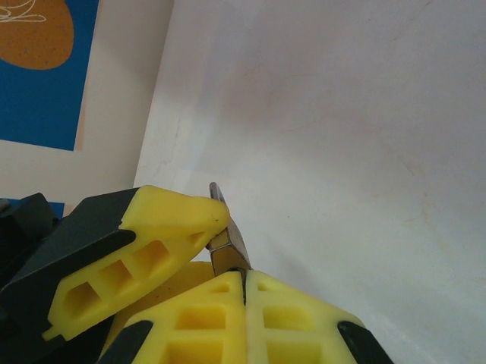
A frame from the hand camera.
am I lined up on the key near (x=227, y=247) to within 2 centimeters
Answer yes or no.
yes
